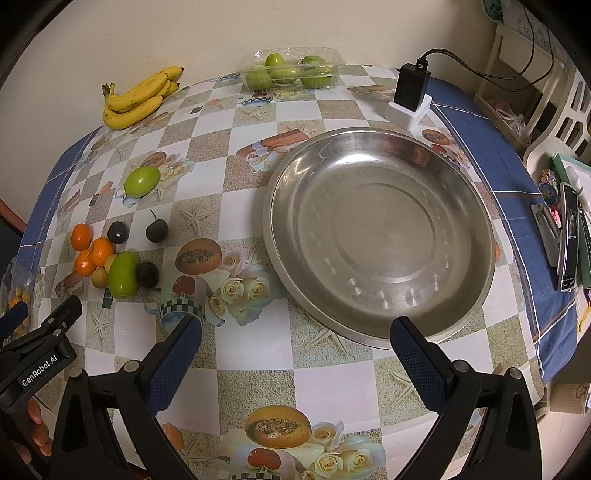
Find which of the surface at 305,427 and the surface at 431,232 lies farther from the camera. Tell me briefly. It would be the surface at 431,232.
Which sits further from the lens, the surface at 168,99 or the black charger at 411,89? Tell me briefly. My answer is the surface at 168,99.
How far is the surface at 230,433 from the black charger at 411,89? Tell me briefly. I'd say 0.439 metres.
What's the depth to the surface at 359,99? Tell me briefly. 0.304 metres or so.
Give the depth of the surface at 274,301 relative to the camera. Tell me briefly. The depth is 0.189 metres.
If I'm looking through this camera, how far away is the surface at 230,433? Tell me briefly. Close to 0.141 metres.
